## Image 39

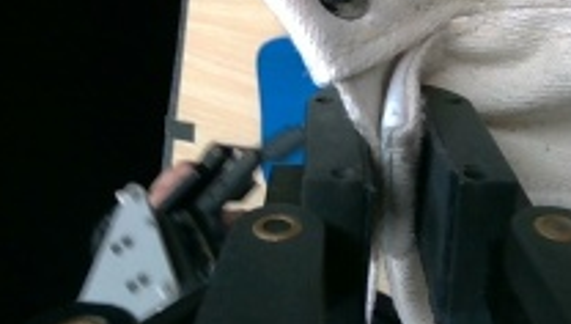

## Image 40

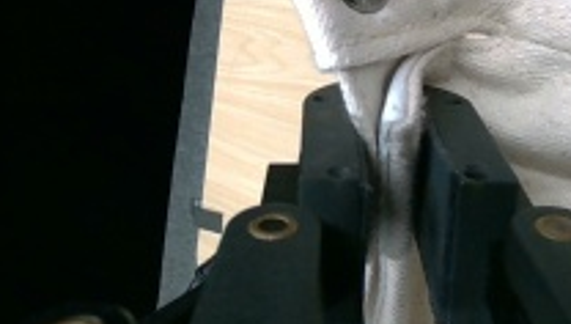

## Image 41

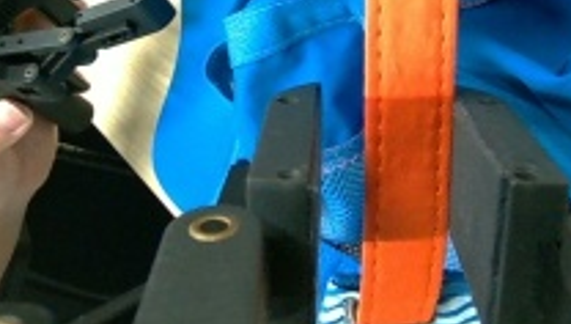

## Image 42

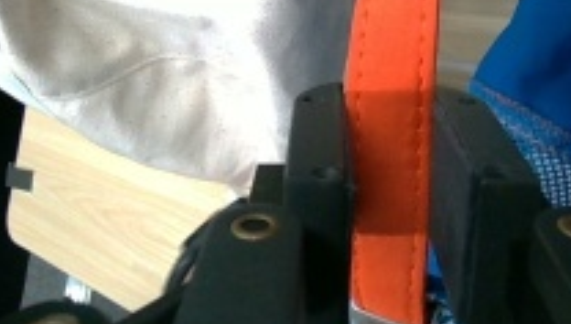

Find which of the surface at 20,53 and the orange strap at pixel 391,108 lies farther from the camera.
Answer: surface at 20,53
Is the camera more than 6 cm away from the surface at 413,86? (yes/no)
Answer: Yes.
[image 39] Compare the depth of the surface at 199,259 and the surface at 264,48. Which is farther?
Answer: surface at 264,48
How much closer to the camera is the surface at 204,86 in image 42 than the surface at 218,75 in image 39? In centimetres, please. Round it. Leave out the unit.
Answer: 40
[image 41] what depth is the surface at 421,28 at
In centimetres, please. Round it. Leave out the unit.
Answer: 9
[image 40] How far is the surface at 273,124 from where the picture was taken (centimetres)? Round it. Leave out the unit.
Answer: 55
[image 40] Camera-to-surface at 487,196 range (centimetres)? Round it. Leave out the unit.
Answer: 7
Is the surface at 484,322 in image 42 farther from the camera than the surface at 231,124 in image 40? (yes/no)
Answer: No.
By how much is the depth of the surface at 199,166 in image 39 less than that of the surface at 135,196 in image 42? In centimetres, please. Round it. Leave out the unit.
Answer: 17
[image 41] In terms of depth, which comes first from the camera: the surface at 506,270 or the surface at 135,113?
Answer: surface at 506,270
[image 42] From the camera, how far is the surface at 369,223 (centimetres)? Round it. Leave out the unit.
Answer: 10
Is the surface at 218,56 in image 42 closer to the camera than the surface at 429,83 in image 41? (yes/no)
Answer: No.
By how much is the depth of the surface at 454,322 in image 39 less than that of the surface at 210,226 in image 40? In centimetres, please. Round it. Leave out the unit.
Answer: 55
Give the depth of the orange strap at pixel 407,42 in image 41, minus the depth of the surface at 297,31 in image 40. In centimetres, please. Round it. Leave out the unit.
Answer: -43
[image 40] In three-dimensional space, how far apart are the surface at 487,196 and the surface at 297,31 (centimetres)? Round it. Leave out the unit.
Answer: 46
